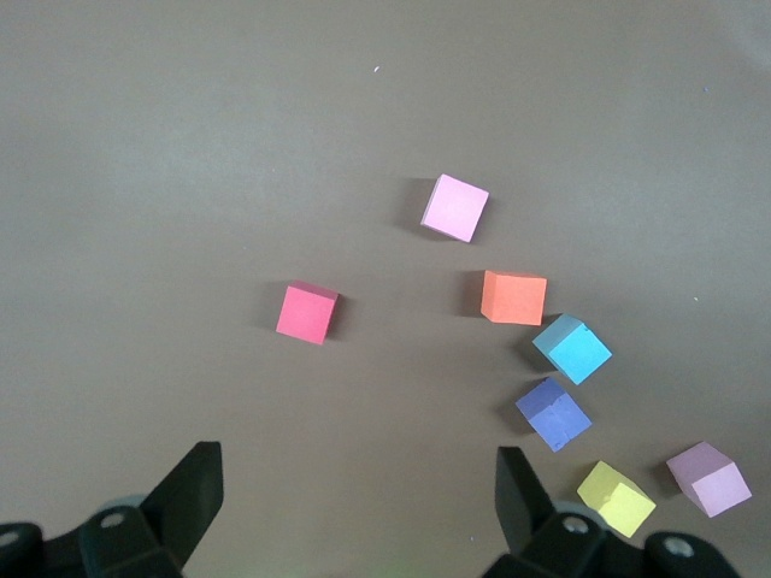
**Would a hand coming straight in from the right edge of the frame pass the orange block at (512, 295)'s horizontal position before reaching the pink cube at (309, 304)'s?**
Yes.

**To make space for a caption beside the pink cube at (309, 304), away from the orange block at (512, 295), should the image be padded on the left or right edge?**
Left.

